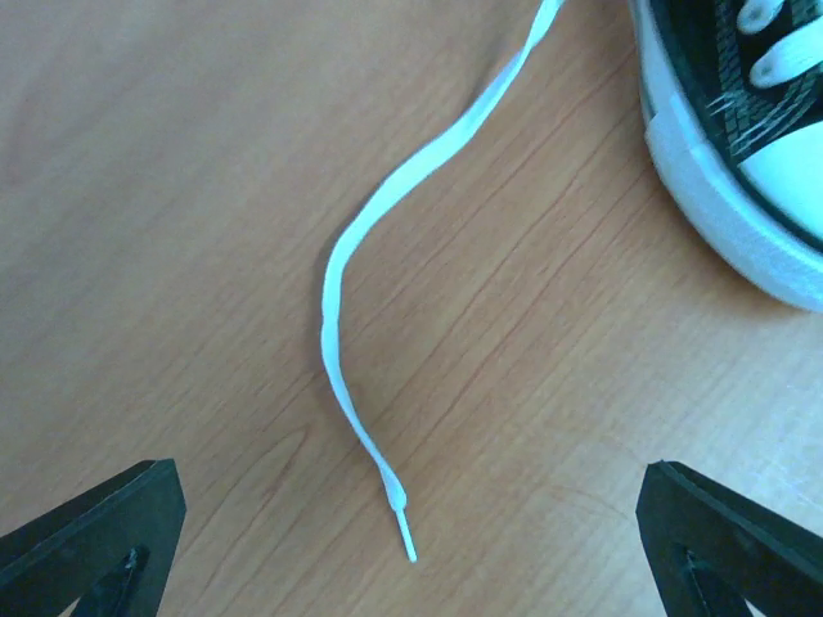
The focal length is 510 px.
For the TCP to reach the shoe near (729, 67), what translation is needed in the TCP frame? Roughly is fine. Say it as you would aloud. Answer: right by ninety-nine millimetres / up by seventy-five millimetres / forward by one hundred two millimetres
